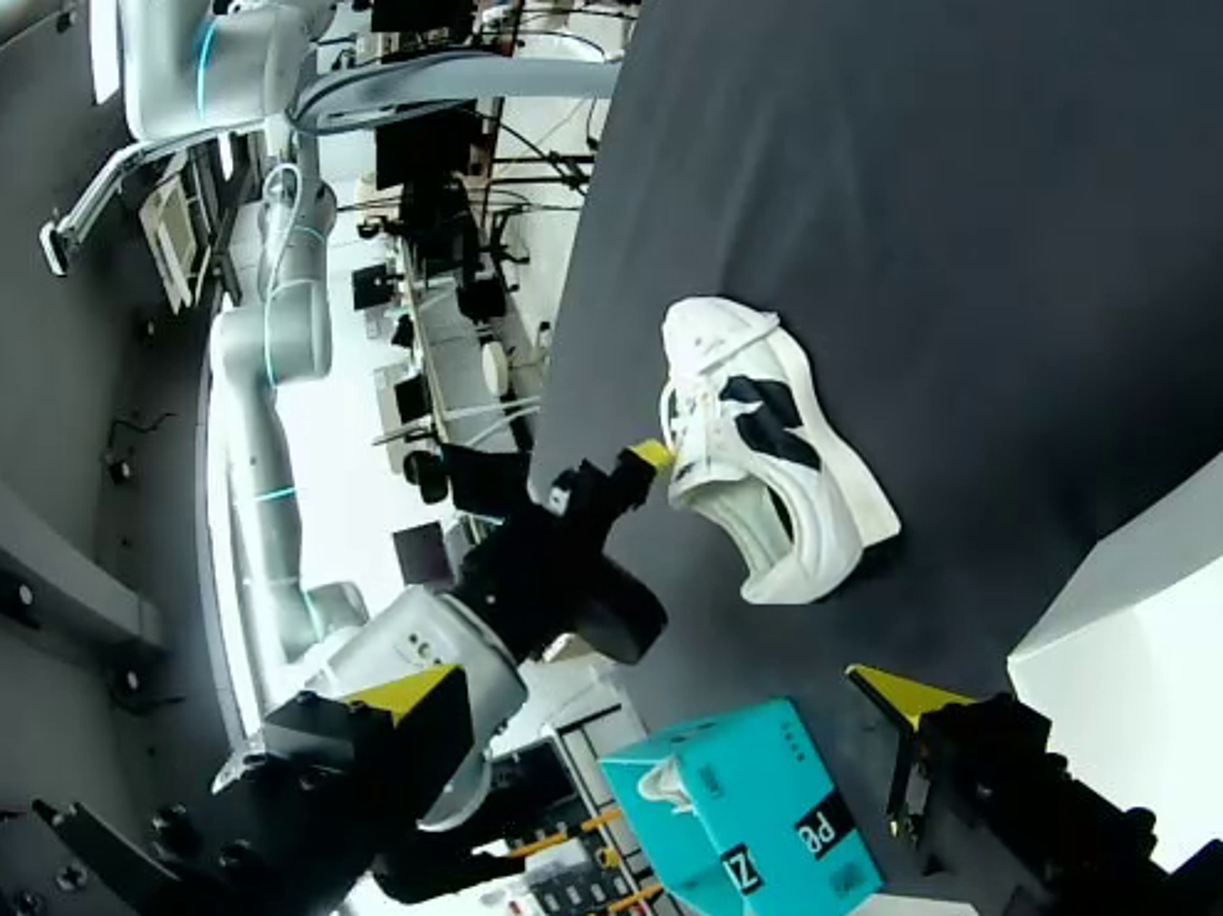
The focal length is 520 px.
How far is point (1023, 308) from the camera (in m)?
0.235
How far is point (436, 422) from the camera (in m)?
3.334
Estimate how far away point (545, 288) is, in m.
3.034
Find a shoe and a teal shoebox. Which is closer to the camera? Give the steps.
Shoe: pixel (763, 466), depth ~ 36.0 cm
Teal shoebox: pixel (751, 838), depth ~ 44.0 cm
Depths: 36.0 < 44.0
Closer: shoe
